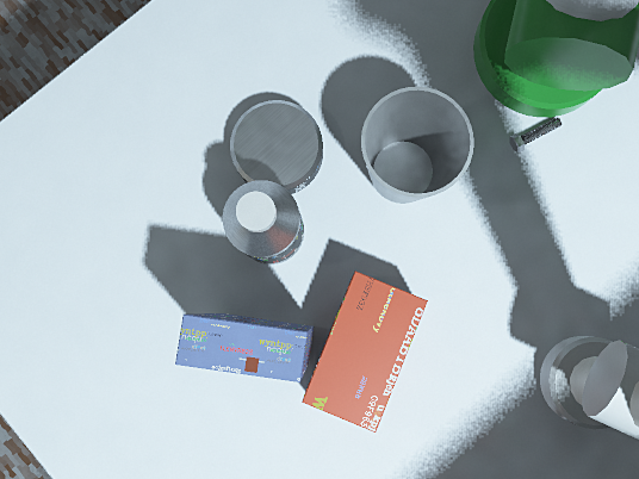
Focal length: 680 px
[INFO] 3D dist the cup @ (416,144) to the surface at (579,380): 10.2 inches
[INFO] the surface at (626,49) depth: 20.0 inches
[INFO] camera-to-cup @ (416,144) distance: 25.5 inches
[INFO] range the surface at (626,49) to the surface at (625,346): 8.8 inches
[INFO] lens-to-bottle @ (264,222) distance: 20.2 inches
